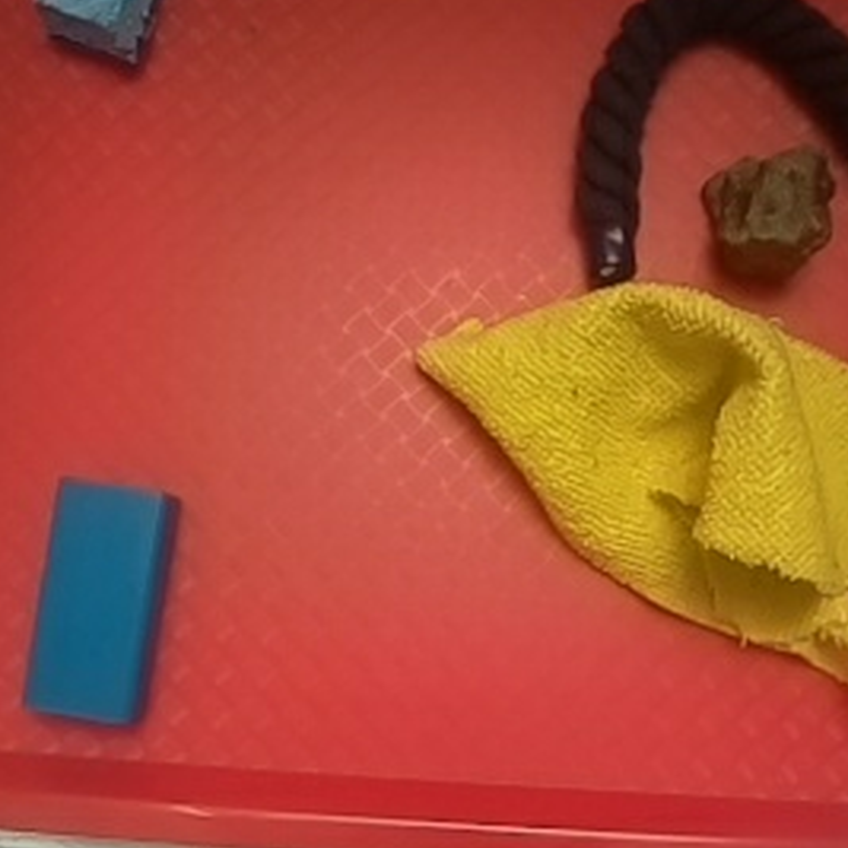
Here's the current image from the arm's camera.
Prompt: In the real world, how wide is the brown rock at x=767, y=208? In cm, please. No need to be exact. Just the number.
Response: 3

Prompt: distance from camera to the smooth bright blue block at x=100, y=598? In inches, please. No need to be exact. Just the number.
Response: 11

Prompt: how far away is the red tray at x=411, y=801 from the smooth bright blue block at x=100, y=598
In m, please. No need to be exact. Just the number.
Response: 0.10

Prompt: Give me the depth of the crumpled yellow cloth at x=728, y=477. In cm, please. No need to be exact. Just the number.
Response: 26

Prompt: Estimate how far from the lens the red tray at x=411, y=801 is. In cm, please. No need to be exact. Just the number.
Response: 27

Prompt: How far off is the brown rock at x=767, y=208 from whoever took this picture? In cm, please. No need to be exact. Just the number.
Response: 27

